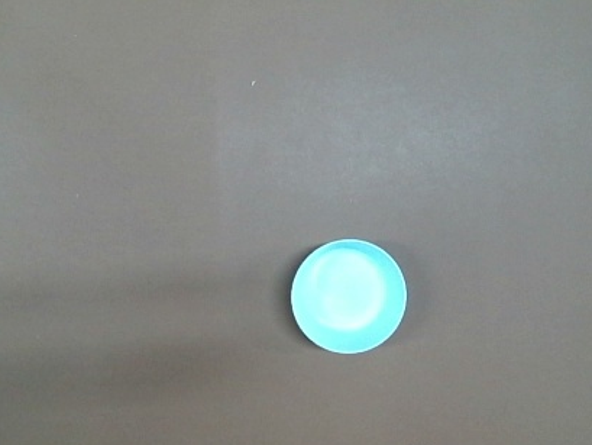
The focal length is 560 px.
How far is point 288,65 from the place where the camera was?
0.606m

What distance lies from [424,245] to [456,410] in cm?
19.2

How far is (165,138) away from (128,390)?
28.4 centimetres

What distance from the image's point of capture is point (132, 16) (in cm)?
59.9

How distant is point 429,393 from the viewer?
62.6 centimetres

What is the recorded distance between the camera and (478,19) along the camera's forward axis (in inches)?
24.02

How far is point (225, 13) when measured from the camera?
602mm

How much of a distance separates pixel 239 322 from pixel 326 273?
11.1cm

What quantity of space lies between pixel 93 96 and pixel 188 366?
1.023 feet

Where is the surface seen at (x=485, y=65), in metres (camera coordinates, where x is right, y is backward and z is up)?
(0.202, -0.613, 0.166)

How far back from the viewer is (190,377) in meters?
0.617

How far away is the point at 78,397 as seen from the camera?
61.4cm

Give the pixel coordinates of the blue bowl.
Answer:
(348, 296)

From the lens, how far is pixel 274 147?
610 millimetres

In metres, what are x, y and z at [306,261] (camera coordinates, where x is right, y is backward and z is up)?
(0.010, -0.592, -0.042)
